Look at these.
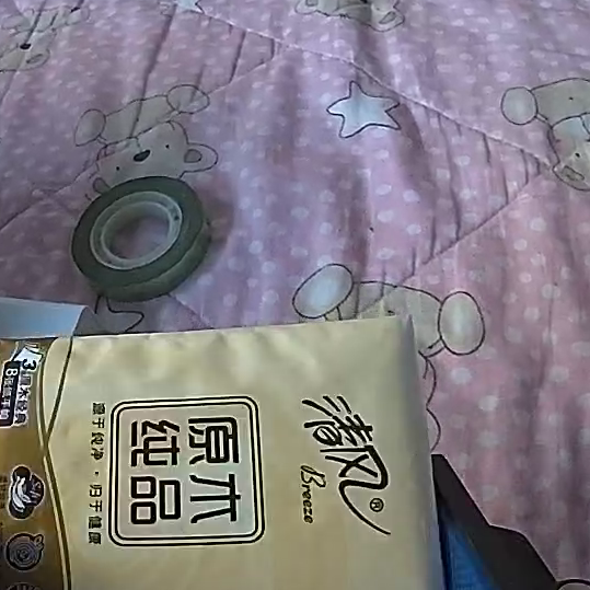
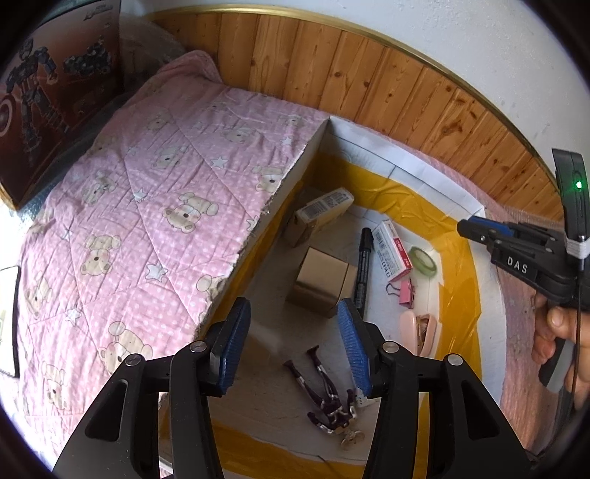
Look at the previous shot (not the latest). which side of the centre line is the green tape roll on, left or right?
Left
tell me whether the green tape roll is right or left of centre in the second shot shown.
Right
